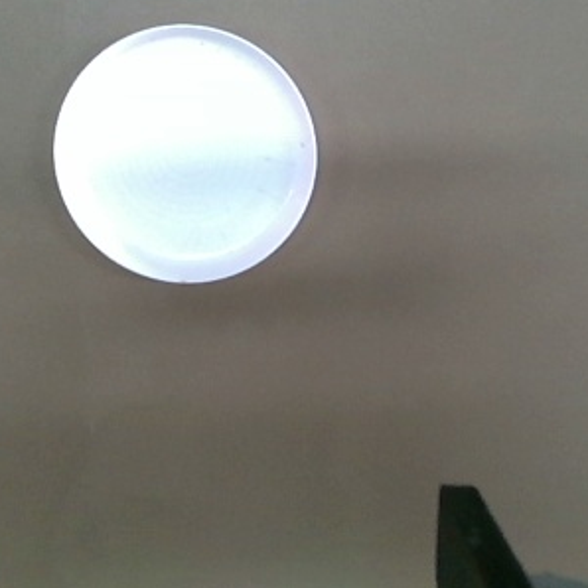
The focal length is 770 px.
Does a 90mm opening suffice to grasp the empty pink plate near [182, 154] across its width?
no
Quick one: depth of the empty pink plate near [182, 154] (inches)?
approximately 21.8in
